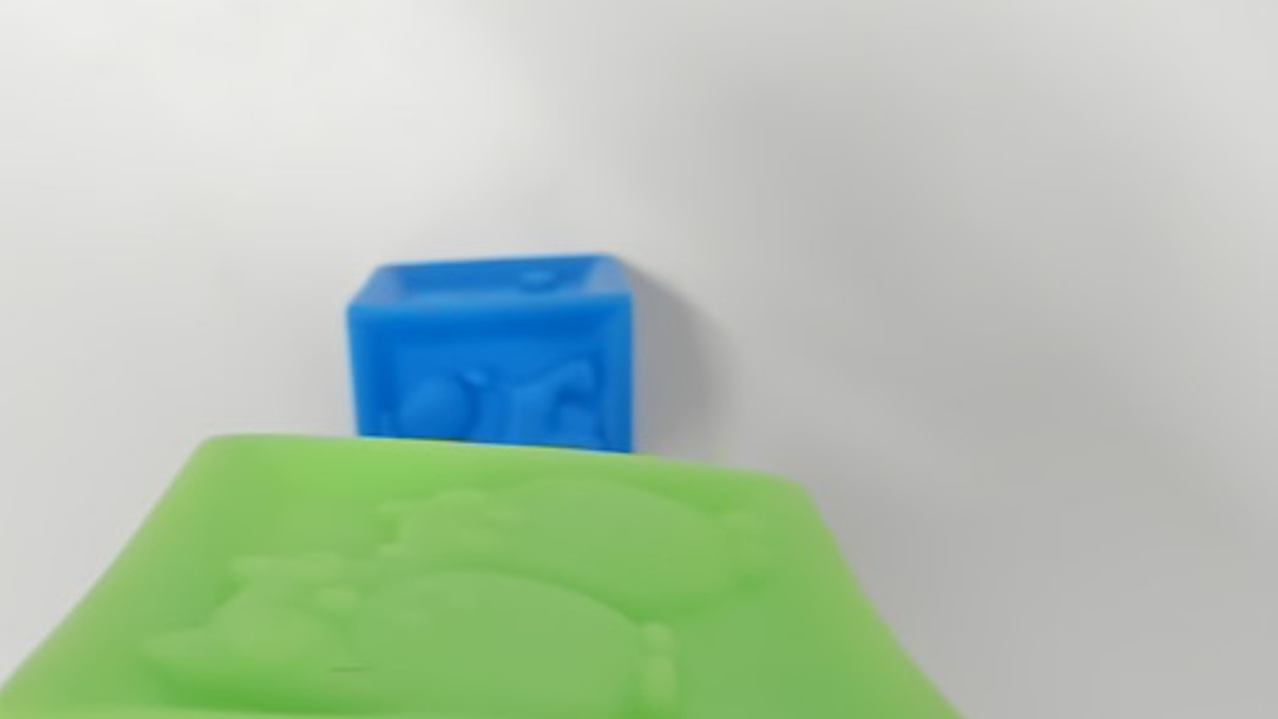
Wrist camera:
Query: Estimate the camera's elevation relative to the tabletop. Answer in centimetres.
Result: 28.7 centimeters.
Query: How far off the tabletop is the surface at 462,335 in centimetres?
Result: 4.9 centimeters.
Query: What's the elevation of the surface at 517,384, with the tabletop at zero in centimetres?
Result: 4.8 centimeters.
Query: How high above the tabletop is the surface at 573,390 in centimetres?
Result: 4.9 centimeters.
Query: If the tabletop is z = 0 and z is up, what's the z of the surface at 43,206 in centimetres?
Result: 0.0 centimeters.
